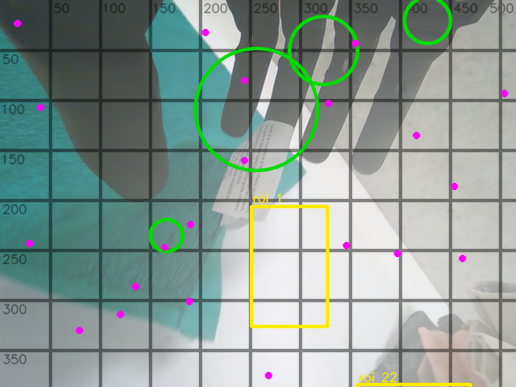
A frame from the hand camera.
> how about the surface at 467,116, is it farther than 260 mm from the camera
yes
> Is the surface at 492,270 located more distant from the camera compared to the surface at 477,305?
yes
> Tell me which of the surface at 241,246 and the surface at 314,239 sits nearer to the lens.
the surface at 241,246
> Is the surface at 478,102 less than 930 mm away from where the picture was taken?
yes
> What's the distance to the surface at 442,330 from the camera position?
377 mm
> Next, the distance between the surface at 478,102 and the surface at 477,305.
382 mm
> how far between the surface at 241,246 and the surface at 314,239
124 mm
